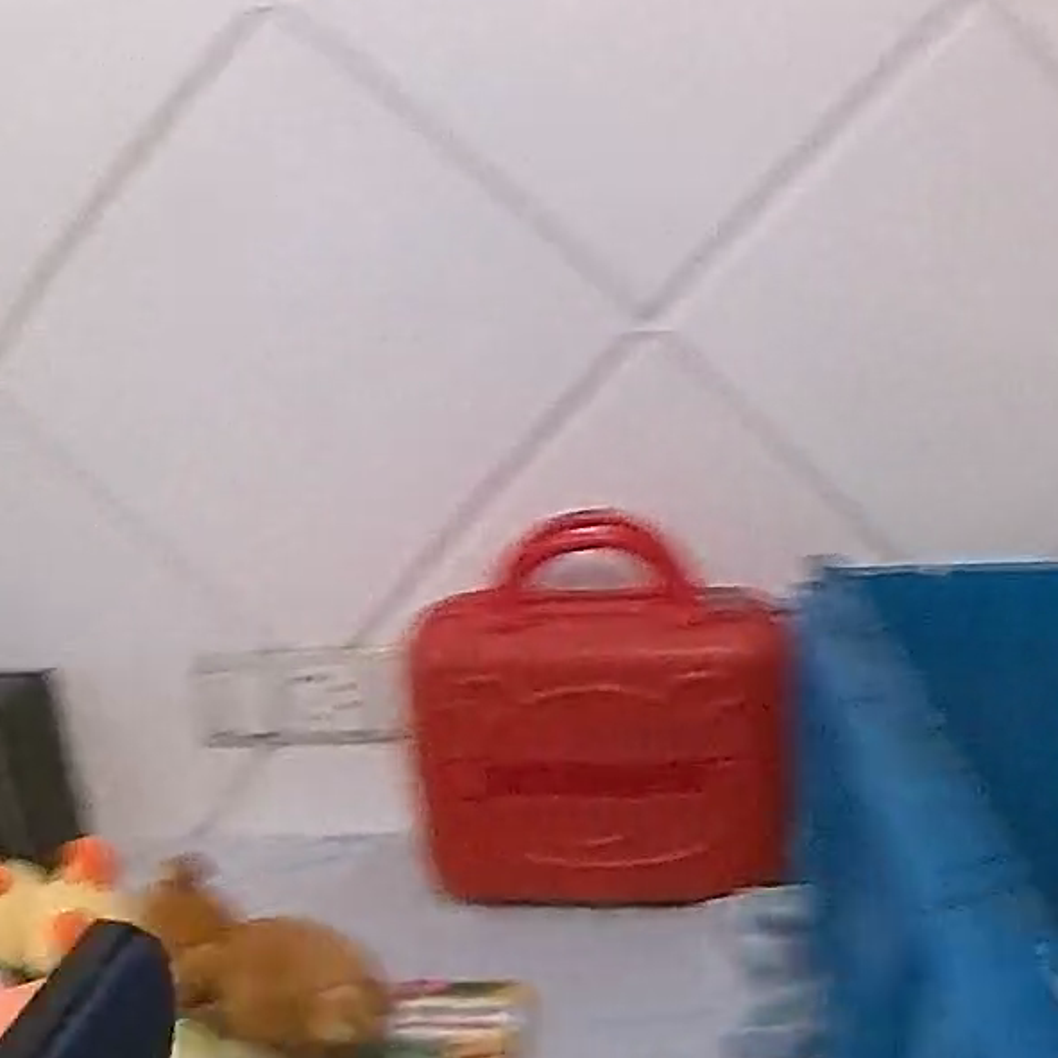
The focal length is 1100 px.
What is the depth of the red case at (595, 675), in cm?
84.0
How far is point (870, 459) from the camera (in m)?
0.914
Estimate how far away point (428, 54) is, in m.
0.792
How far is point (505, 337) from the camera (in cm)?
86.7
